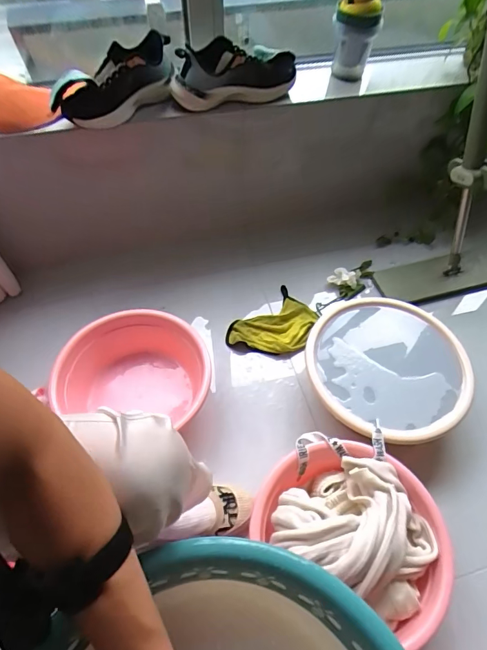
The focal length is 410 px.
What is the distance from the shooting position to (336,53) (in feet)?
3.34

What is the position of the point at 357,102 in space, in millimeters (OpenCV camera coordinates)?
(297, -577, 1059)

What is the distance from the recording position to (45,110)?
0.80 meters

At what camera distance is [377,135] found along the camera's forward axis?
1238mm

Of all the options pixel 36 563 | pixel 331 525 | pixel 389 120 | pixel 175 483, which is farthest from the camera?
pixel 389 120

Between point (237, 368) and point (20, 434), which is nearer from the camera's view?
point (20, 434)

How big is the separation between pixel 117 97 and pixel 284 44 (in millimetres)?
633

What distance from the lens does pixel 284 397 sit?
0.91 metres

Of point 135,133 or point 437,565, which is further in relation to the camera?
point 135,133

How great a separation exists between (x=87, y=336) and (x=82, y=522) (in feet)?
2.15

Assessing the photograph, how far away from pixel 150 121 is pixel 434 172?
0.81 meters

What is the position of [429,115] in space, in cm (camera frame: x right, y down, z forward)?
(54.6, -61.3, 119.4)

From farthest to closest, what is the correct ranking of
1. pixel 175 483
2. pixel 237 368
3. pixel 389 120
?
pixel 389 120
pixel 237 368
pixel 175 483

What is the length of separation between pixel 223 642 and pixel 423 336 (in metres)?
0.67

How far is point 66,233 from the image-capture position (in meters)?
1.03

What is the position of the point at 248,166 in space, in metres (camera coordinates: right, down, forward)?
(0.013, -0.453, 1.165)

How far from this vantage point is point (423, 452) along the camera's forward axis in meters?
0.80

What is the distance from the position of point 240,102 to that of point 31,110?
43.1cm

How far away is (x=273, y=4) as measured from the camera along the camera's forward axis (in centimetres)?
109.7

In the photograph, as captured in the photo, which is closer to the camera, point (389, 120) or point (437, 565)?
point (437, 565)

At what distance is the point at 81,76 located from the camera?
30.49 inches

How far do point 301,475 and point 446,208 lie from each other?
85.9cm

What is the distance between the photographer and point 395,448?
2.539 ft
